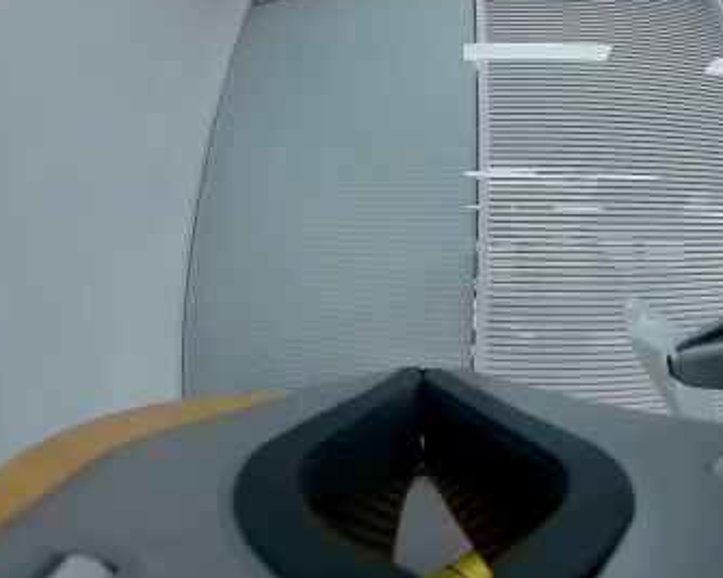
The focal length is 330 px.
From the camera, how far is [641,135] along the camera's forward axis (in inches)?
29.89

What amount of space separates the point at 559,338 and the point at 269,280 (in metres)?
0.984

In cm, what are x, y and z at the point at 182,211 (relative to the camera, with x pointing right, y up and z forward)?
(-76.5, 29.9, 131.9)

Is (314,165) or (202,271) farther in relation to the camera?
(202,271)

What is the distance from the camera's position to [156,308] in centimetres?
128.2

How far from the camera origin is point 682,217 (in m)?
0.730

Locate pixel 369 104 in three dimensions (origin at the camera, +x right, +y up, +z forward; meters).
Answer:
(0.009, 0.666, 1.074)

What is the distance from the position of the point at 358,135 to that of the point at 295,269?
52.7 cm

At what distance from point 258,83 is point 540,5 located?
1.246 meters

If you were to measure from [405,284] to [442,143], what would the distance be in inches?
19.15

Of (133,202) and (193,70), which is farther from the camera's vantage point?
(193,70)

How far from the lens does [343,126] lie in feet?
3.632

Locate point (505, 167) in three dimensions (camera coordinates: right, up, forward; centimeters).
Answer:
(45.5, 37.8, 92.0)

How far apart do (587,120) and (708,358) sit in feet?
3.485

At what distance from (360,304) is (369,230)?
0.795 feet

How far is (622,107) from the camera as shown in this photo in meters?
0.774

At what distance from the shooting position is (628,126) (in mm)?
772

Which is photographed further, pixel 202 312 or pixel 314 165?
pixel 202 312

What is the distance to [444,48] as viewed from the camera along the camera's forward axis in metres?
0.977

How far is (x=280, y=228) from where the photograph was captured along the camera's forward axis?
118.4cm

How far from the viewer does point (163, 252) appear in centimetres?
130.0
